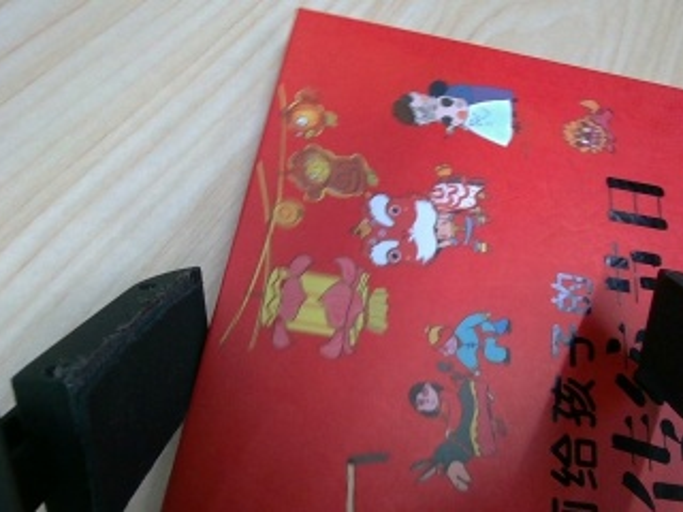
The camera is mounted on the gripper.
In the real scene, the red cover near x=445, y=265 and the spot at pixel x=464, y=65 are separated by six centimetres, point to point.
The estimated depth of the red cover near x=445, y=265 from the camera is nine centimetres.
Along the camera's viewing axis, the spot at pixel x=654, y=237 is ten centimetres out.
In this image, the depth of the spot at pixel x=380, y=353 is roughly nine centimetres.
The spot at pixel x=346, y=329 appears at a camera distance of nine centimetres.
Looking through the camera, the spot at pixel x=464, y=65 is about eleven centimetres away.
The range from the camera to the spot at pixel x=600, y=267 is nine centimetres.
